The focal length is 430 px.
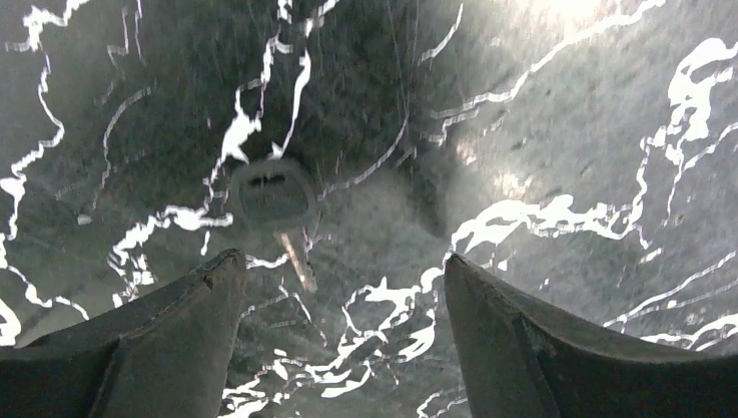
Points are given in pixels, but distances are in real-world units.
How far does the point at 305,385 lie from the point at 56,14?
0.19 m

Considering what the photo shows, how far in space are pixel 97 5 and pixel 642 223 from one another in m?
0.18

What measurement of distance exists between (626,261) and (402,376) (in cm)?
11.5

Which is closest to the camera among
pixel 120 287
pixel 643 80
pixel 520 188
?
pixel 643 80

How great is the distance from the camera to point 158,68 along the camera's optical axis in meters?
0.11

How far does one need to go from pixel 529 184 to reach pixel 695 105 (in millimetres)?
51

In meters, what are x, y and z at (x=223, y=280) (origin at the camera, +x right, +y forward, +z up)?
(-0.043, 0.126, -0.021)

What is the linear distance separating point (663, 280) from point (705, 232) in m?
0.03

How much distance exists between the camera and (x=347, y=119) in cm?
12.7

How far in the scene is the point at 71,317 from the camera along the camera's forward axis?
0.589 feet

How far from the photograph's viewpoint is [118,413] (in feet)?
0.23

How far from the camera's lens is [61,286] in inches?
6.58

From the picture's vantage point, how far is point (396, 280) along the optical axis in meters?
0.17

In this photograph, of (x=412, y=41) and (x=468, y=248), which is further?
(x=468, y=248)

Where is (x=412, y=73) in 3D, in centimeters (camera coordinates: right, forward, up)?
(1.2, 11.9, 3.7)

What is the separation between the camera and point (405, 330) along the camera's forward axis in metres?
0.20

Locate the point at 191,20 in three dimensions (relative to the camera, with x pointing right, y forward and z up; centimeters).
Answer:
(-4.5, 10.7, 4.8)

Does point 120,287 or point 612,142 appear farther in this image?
point 120,287

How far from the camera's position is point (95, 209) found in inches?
5.64

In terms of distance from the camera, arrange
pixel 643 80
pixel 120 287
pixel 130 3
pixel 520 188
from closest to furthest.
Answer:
pixel 130 3 → pixel 643 80 → pixel 520 188 → pixel 120 287

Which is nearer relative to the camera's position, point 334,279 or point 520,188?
point 520,188

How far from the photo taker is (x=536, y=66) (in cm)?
12.0
